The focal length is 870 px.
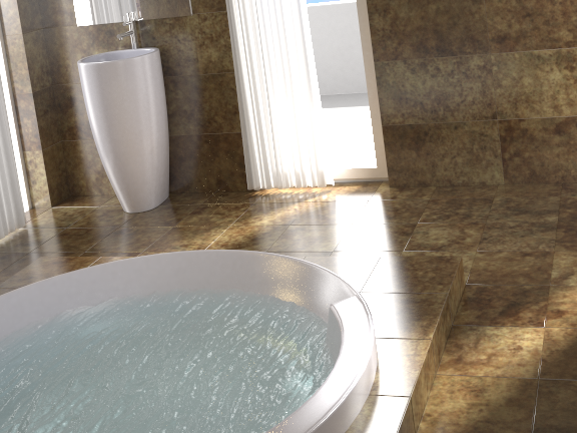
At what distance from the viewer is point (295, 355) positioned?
10.3 ft

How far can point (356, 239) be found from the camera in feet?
14.0

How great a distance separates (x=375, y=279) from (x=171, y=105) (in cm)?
215

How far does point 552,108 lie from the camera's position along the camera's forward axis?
4.43m

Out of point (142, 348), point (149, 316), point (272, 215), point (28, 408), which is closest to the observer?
point (28, 408)

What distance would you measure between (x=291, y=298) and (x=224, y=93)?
1831 millimetres

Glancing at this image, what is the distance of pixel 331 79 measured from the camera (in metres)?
7.51

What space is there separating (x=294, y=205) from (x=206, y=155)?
2.31 feet

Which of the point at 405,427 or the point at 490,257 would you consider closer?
the point at 405,427

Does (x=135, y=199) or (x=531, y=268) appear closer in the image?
(x=531, y=268)

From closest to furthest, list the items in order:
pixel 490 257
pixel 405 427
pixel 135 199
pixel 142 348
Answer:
1. pixel 405 427
2. pixel 142 348
3. pixel 490 257
4. pixel 135 199

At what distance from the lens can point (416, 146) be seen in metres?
4.75

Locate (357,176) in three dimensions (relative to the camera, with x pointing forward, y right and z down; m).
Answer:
(5.05, 0.39, -0.22)

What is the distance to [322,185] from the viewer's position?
4.96 metres

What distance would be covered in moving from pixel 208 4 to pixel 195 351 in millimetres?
2289

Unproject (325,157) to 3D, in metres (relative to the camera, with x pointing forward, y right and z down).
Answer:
(4.96, 0.21, -0.33)

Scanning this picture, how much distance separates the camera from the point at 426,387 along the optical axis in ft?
9.55

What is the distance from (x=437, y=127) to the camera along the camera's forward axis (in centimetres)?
467

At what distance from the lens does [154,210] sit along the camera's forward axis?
5120 mm

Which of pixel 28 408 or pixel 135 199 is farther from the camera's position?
pixel 135 199

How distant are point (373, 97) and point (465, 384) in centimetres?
222

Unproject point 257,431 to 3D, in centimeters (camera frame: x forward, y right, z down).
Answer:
(277, -8, 61)

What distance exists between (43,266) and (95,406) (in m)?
1.30
